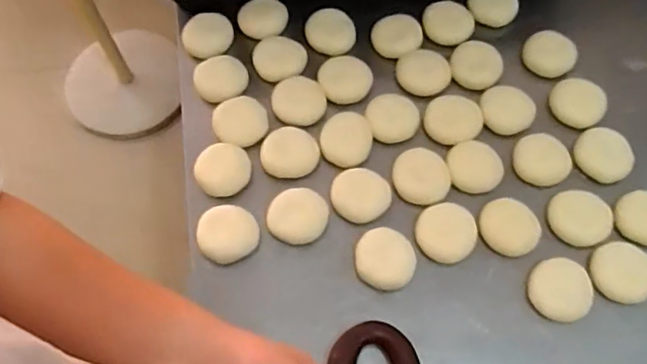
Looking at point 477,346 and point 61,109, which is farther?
point 61,109

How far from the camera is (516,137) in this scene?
2.197 feet

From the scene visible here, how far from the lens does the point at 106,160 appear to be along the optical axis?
1.64 m

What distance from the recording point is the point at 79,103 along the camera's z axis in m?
1.69

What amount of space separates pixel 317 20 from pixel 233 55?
0.12m

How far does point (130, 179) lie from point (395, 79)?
3.767 feet

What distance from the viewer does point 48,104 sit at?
1742mm

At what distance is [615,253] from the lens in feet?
1.98

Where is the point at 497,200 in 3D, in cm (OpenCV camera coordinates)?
(19.4, 2.0, 63.0)

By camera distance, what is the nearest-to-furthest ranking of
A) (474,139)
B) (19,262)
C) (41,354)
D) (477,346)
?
(41,354)
(19,262)
(477,346)
(474,139)

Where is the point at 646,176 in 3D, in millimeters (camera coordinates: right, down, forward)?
(377, -6, 658)

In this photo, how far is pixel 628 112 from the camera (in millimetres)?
692

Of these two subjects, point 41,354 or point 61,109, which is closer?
point 41,354

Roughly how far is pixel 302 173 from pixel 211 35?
0.736 ft

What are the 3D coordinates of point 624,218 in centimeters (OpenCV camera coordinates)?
(33.5, 4.1, 62.8)

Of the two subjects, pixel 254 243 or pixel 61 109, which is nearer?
pixel 254 243

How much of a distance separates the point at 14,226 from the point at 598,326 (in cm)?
54.8

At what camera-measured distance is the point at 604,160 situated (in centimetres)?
64.9

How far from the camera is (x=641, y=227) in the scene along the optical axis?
0.62 m

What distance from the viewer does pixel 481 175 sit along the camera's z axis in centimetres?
65.3

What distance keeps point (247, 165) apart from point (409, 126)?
197 millimetres

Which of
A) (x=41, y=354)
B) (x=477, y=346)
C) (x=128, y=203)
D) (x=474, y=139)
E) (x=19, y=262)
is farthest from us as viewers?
(x=128, y=203)

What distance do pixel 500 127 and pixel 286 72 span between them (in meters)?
0.27
